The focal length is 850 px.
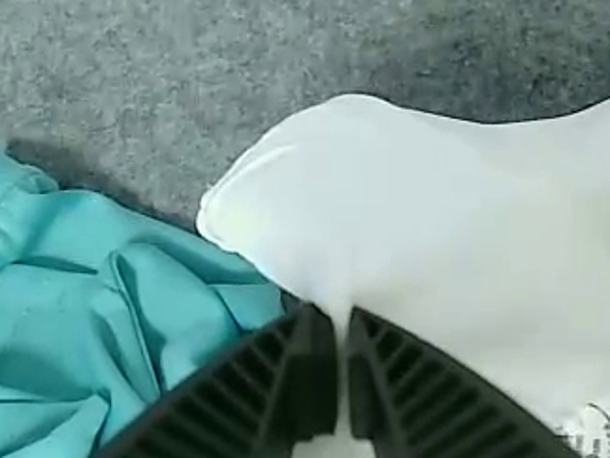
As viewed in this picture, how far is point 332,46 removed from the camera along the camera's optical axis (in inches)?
11.95

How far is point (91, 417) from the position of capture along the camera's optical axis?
0.257m

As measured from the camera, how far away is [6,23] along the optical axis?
335 mm

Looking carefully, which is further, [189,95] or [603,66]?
[189,95]

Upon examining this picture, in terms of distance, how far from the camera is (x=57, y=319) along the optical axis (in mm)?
290

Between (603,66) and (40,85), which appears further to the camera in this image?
(40,85)

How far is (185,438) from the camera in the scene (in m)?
0.102

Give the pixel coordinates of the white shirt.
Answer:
[578,238]

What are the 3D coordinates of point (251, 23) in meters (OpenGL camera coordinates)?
(-0.020, 0.075, -0.311)

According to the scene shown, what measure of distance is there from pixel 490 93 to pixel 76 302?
0.156 metres

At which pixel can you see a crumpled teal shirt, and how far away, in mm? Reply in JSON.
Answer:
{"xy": [72, 351], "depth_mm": 287}

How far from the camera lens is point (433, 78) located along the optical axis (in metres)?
0.294

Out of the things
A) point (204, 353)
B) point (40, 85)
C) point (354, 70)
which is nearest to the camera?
point (204, 353)

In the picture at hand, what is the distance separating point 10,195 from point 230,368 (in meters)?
0.199

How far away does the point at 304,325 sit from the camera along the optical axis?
0.127m

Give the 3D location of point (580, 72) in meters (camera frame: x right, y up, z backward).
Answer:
(0.095, 0.054, -0.282)

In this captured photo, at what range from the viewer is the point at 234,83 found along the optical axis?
0.310 meters

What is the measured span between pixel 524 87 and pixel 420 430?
20.7 centimetres
